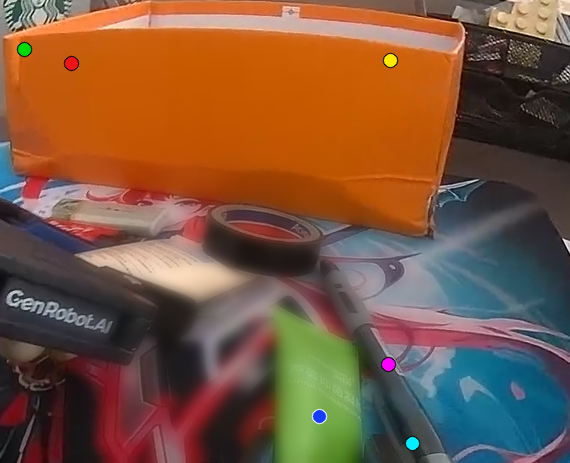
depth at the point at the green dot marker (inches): 12.7
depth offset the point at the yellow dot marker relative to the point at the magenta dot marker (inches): 2.7
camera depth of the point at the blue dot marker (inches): 5.4
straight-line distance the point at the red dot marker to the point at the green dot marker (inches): 1.7
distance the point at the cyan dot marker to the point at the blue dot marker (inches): 1.8
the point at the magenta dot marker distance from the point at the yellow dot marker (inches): 5.9
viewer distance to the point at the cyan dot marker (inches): 6.4
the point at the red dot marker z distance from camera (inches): 12.3
